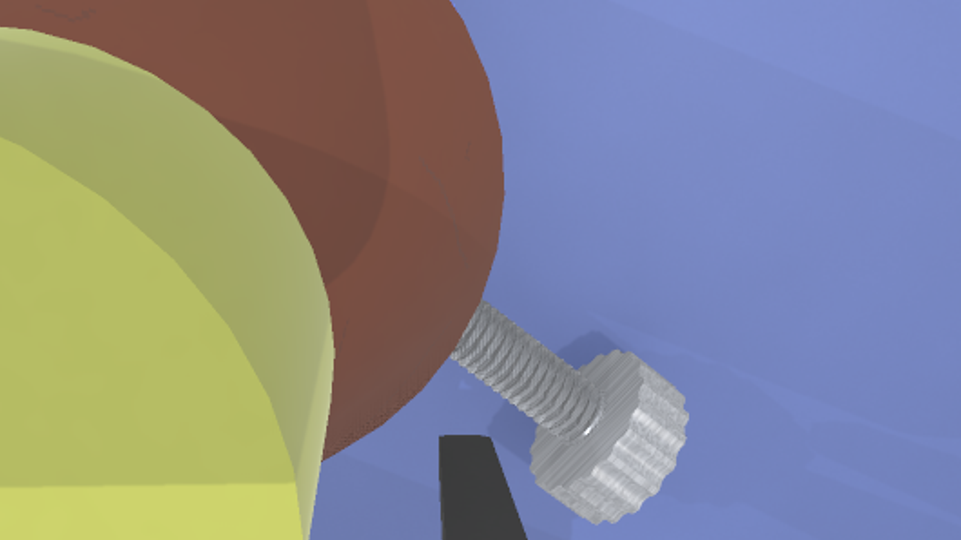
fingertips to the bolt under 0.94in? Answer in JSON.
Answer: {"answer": false}
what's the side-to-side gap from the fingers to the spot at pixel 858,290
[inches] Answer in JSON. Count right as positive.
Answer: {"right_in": 4}
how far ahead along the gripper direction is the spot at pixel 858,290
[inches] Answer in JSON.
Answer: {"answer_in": 2}
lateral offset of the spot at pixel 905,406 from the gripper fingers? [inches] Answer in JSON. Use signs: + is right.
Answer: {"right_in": 4}
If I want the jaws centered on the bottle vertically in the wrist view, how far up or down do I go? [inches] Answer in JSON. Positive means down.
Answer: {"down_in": -2}
